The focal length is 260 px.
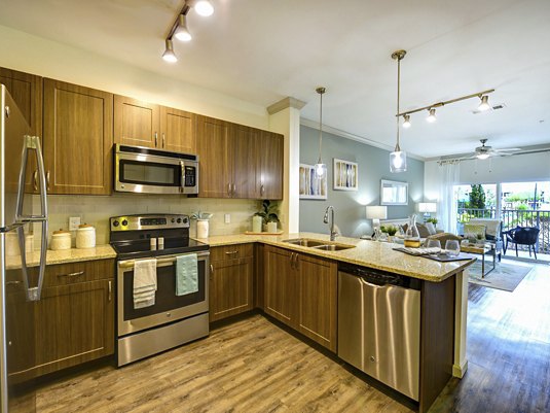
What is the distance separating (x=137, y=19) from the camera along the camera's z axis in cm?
204

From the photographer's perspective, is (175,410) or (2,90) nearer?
(2,90)

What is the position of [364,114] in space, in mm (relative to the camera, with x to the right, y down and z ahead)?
(1434, -1460, 4055)

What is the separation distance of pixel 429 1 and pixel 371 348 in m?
2.43

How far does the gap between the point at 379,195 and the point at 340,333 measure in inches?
178

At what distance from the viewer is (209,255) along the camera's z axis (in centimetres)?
257

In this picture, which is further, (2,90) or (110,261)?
(110,261)

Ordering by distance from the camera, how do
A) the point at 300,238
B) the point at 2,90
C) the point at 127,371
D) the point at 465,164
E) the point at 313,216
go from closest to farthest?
the point at 2,90, the point at 127,371, the point at 300,238, the point at 313,216, the point at 465,164

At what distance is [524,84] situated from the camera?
285 cm

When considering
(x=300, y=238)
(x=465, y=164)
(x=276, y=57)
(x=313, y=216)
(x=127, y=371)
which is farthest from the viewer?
(x=465, y=164)

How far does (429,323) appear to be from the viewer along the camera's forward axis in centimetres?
157

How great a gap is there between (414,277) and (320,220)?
3071 mm

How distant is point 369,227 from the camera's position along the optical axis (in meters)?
5.65

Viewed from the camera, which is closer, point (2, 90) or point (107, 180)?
point (2, 90)

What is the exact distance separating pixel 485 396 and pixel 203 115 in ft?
11.3

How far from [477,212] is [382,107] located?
515 cm

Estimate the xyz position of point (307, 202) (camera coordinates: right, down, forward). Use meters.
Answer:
(0.57, -0.07, 4.38)

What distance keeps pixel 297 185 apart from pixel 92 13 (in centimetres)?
264

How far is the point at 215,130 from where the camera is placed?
2990 mm

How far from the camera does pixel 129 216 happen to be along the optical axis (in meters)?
2.62

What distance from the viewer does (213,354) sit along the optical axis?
2270 mm

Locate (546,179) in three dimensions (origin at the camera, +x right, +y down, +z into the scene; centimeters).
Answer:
(614, -61, 558)

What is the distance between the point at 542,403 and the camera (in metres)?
1.64
